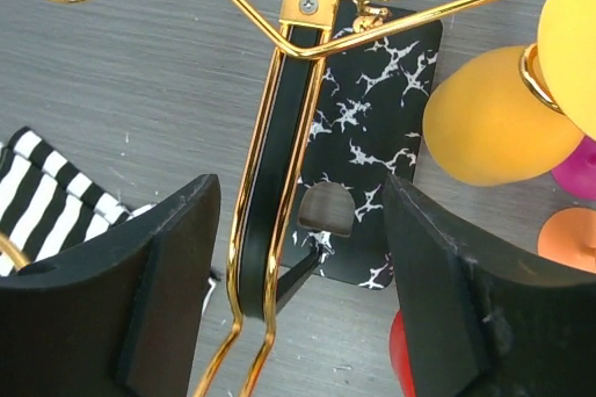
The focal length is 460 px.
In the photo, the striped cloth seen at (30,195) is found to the left of the gripper.
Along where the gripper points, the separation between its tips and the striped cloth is 16.6 cm.
